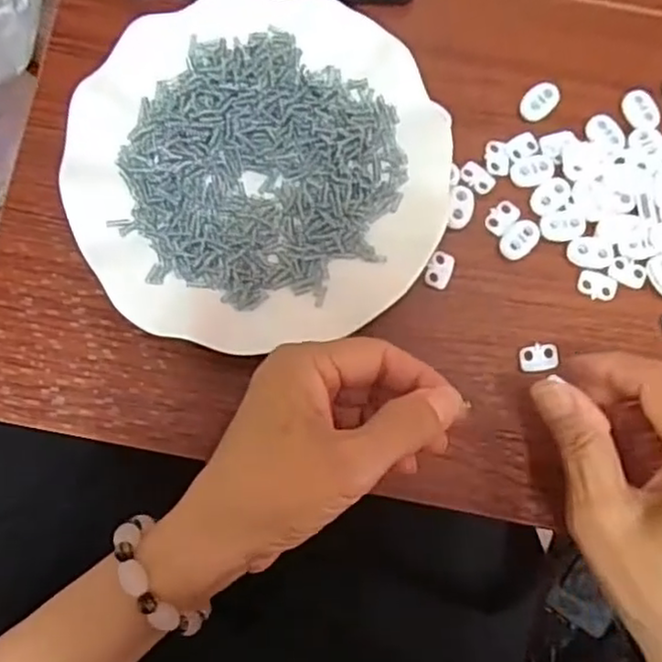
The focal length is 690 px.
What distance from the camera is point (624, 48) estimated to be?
16.27 inches

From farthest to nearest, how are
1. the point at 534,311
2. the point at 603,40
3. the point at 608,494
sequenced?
the point at 603,40, the point at 534,311, the point at 608,494

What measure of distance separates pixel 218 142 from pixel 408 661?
0.347 m

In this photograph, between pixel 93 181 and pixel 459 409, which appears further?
pixel 93 181

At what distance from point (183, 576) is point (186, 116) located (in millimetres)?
225

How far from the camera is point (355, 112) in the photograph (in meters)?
0.366

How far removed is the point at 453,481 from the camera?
0.339m

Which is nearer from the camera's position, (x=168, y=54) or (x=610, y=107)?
(x=168, y=54)

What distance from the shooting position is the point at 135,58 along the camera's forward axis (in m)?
0.356

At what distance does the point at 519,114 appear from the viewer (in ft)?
1.301

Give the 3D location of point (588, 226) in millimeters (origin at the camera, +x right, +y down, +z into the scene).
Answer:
(128, -52, 379)

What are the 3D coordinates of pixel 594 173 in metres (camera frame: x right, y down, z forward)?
(0.133, -0.079, 0.385)

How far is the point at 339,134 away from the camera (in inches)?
14.30

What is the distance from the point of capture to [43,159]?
352 mm

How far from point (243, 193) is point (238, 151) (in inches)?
0.84

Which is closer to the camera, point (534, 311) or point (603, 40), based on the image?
point (534, 311)

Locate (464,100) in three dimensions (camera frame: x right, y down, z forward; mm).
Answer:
(70, -124, 401)

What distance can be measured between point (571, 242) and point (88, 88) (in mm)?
258

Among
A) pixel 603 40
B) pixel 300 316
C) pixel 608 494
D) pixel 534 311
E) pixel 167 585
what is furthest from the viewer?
pixel 603 40

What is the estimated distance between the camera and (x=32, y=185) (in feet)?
1.143

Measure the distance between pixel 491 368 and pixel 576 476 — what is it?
0.080 meters

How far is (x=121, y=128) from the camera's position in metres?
0.349

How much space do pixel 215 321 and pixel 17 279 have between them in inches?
4.27
